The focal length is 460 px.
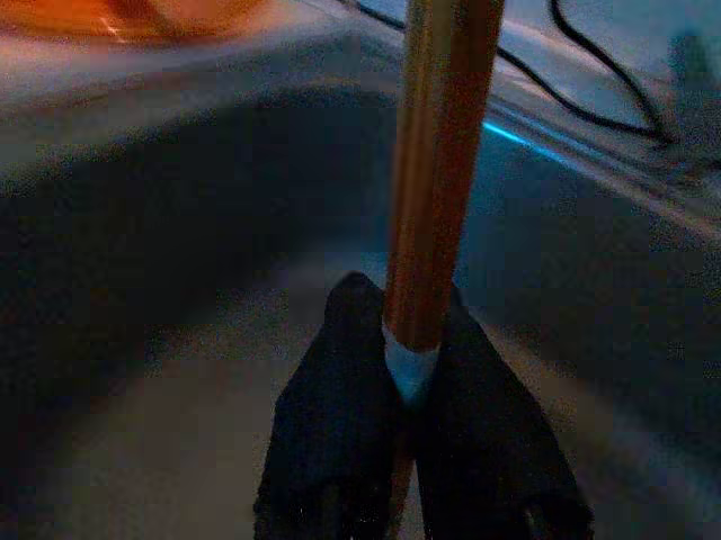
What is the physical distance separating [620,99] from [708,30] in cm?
5.7

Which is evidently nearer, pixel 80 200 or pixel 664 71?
pixel 80 200

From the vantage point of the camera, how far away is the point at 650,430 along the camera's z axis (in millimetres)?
330

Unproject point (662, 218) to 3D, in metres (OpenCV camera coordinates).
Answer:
(0.186, -0.029, 0.276)

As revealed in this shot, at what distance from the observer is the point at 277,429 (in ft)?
0.207

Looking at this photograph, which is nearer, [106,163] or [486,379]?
[486,379]

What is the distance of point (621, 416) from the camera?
0.337m

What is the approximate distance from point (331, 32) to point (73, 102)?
0.663ft

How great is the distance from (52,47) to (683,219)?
357 mm

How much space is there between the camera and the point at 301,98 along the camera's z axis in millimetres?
281

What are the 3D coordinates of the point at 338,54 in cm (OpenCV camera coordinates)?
(-1.4, -14.6, 30.9)

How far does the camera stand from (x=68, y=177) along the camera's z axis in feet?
0.607

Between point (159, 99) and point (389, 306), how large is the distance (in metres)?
0.197

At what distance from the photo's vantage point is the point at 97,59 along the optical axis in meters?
0.220

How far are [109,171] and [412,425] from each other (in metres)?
0.189

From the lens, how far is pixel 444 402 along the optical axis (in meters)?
0.064

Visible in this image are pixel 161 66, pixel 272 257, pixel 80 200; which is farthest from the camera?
pixel 272 257

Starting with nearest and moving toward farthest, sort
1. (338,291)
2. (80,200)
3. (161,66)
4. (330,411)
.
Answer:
1. (330,411)
2. (338,291)
3. (80,200)
4. (161,66)

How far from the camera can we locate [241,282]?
0.335m

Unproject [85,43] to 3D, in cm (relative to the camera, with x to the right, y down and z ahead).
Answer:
(-13.8, -11.3, 22.7)

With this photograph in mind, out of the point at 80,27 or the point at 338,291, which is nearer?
the point at 338,291

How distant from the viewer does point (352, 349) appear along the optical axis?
6.7 centimetres

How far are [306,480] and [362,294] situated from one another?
0.110ft
